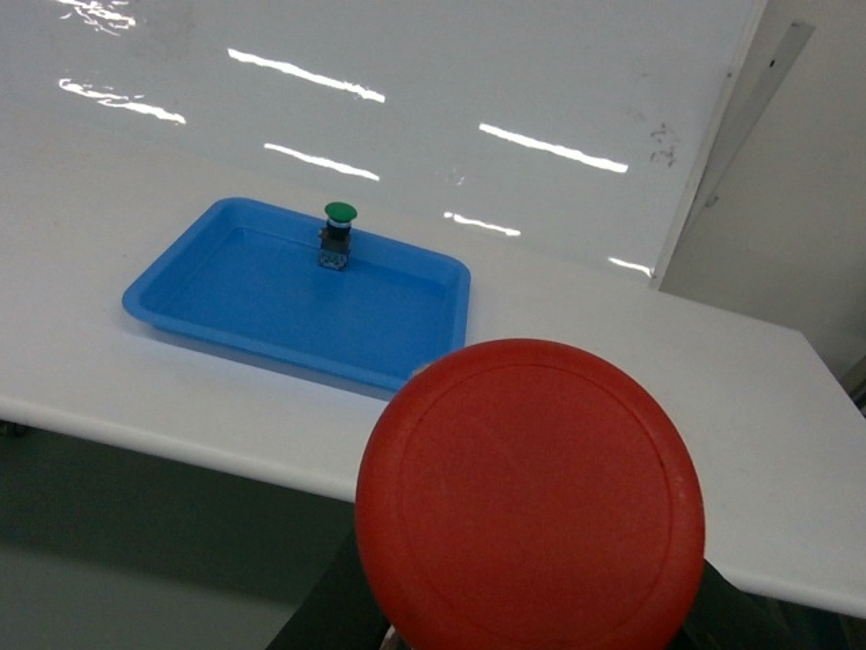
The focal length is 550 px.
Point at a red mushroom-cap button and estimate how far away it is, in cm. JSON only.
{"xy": [531, 499], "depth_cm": 6.5}
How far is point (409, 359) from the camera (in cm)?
57.9
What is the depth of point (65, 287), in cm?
52.9
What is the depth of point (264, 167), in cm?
81.3
